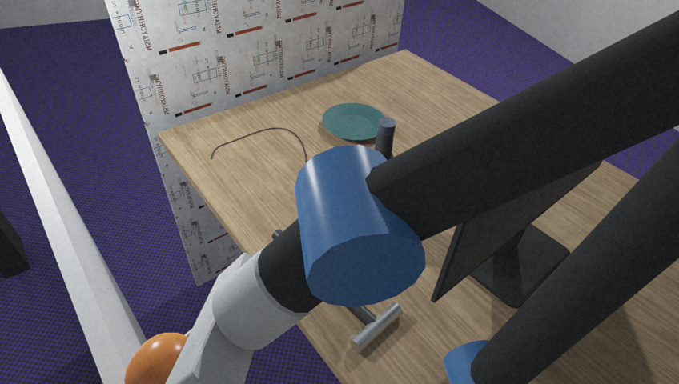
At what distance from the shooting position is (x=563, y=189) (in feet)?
2.813

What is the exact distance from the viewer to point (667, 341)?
0.790 m

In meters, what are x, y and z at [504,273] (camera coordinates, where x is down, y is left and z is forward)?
(0.163, -0.331, 0.871)

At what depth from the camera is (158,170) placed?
2215mm

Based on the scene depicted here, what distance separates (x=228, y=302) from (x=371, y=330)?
1.580 ft

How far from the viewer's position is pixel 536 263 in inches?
35.15

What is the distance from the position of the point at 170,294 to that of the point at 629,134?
1.730 meters

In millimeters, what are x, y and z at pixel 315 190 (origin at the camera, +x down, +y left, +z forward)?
(-1, 16, 285)

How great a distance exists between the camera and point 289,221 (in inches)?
37.77

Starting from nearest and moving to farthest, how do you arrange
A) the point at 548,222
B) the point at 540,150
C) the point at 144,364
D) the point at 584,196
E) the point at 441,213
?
the point at 540,150, the point at 441,213, the point at 144,364, the point at 548,222, the point at 584,196

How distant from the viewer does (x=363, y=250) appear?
254mm

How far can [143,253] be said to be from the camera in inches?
72.25

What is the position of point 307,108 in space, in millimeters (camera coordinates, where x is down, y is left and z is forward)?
(-248, 96, 1285)

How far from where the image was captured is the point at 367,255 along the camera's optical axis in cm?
25.8

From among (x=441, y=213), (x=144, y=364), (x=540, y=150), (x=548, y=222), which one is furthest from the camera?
(x=548, y=222)

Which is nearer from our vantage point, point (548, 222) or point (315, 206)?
point (315, 206)

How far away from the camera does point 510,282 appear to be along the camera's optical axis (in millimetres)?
855

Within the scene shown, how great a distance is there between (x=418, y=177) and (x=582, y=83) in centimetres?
10.2

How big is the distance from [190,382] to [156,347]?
10.3cm

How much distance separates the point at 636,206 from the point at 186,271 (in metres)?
1.709

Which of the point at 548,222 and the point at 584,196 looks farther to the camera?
the point at 584,196

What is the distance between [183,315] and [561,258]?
1.321 m

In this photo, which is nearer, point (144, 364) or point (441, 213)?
point (441, 213)
